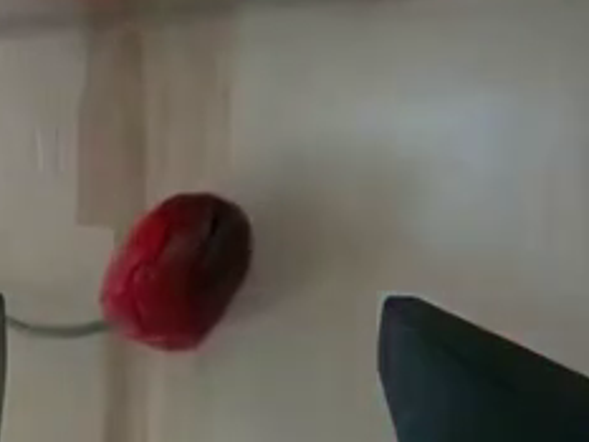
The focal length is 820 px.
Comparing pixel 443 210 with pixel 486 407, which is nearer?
pixel 486 407

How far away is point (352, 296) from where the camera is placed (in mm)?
130

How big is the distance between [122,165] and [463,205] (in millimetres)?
52

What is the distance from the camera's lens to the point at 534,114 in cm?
13.0

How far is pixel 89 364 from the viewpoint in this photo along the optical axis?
127mm

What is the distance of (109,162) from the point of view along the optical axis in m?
0.13

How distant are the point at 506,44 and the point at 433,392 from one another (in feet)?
0.19

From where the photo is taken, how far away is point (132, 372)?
0.419 ft

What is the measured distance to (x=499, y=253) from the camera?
5.15 inches

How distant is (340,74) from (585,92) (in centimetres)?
3.5

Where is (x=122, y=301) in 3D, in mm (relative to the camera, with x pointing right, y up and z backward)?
(-24, -11, -113)

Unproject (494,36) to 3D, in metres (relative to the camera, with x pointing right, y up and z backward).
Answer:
(0.029, 0.028, -0.130)

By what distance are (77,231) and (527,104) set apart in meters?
0.07

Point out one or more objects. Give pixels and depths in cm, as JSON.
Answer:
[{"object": "small cherry", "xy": [178, 268], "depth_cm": 11.2}]

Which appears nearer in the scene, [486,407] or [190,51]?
[486,407]

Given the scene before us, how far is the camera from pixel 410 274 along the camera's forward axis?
13.0 centimetres

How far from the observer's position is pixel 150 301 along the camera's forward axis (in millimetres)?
112
